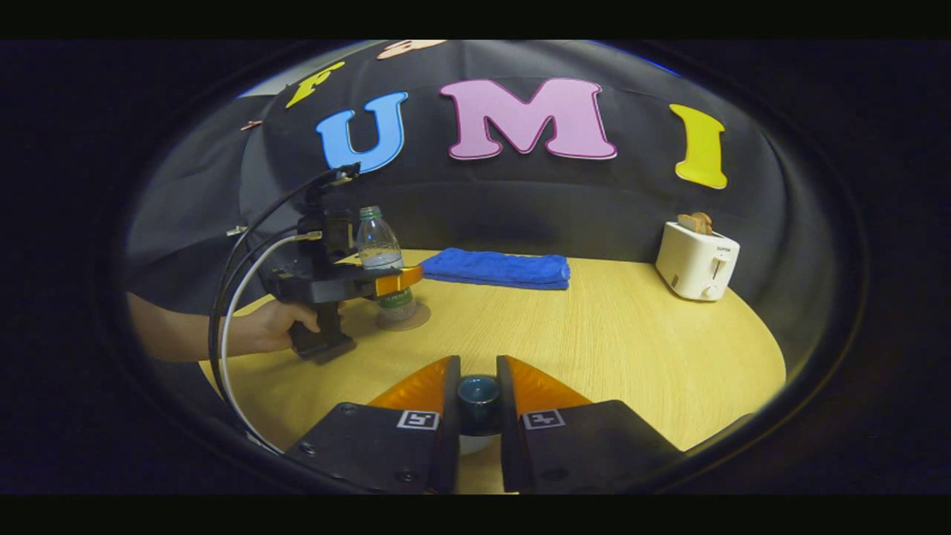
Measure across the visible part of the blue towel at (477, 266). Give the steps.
Physical span ≈ 36.5 cm
Opposite edges: (420, 263), (569, 273)
Span in the image = √((569 − 420)² + (273 − 263)²) = 149 px
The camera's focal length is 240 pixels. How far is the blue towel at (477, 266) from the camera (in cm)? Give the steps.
Distance from the camera = focal length × physical span / span in the image = 240 × 36.5 / 149 = 58.8 cm
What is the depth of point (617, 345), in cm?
30.2
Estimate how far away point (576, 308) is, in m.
0.411
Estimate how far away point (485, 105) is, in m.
0.434
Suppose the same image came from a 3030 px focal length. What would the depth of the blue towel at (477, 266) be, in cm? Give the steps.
Distance from the camera = focal length × physical span / span in the image = 3030 × 36.5 / 149 = 742.2 cm
